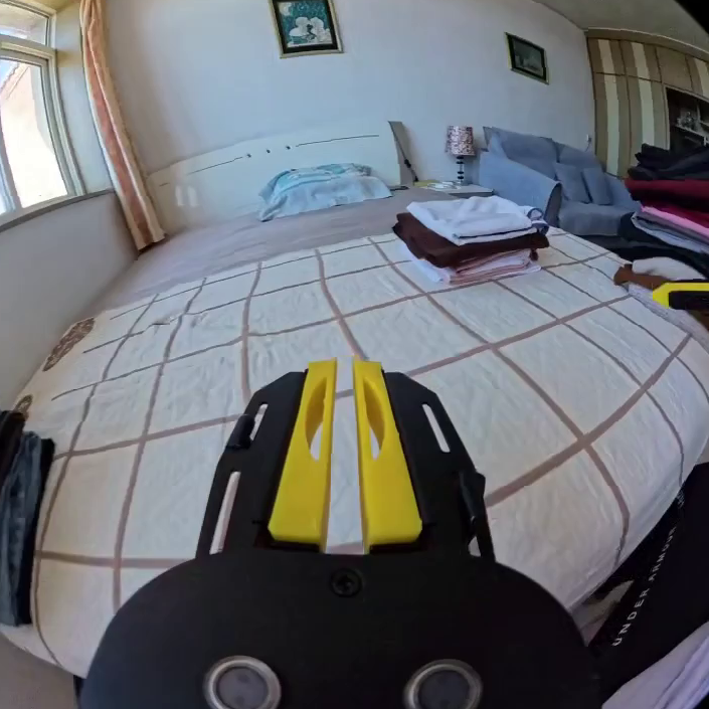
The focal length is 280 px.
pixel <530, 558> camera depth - 178 mm
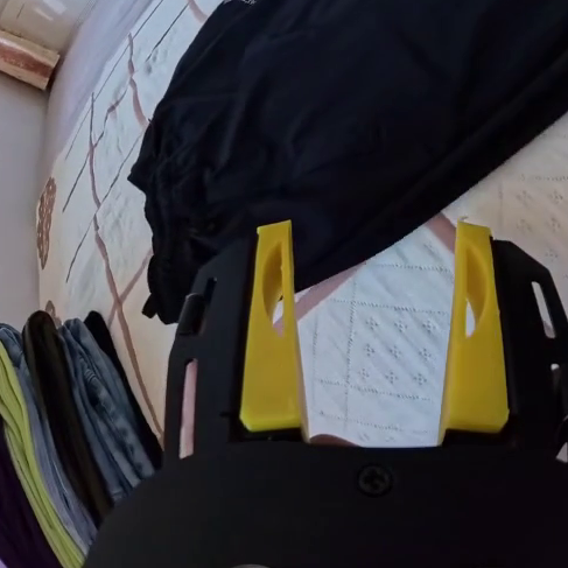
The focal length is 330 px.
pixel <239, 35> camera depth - 295 mm
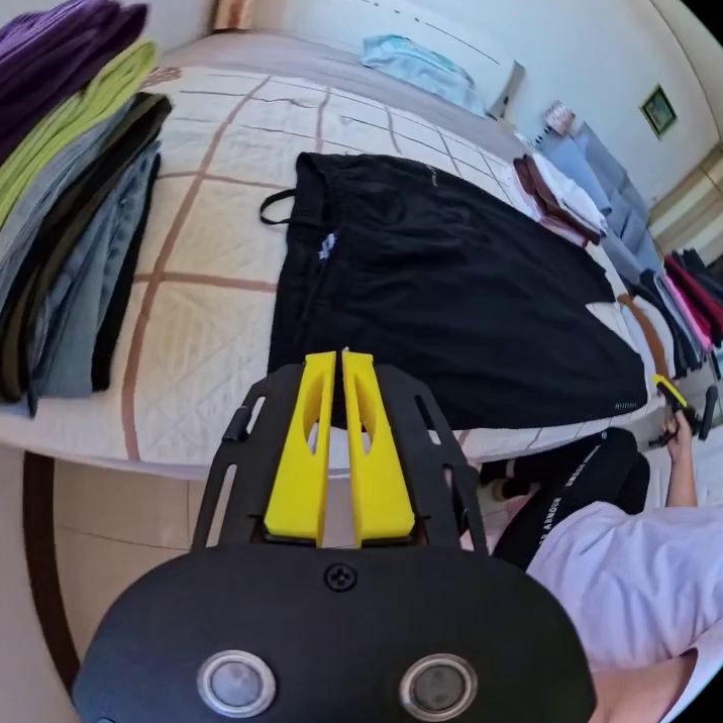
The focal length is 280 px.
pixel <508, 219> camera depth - 551 mm
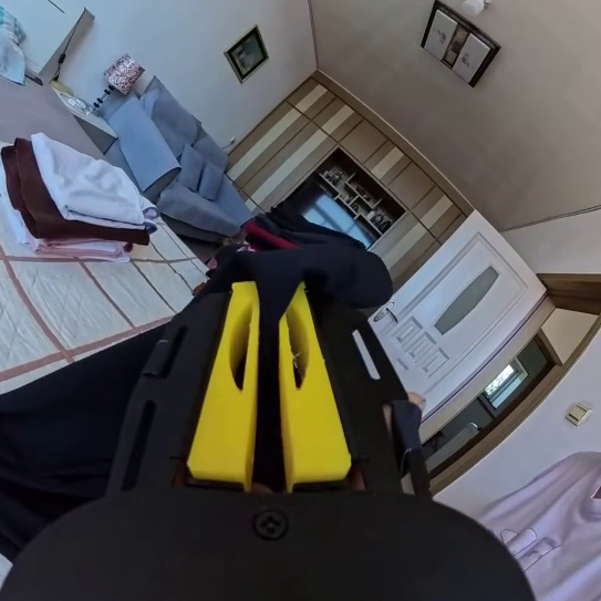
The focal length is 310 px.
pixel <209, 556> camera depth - 42 mm
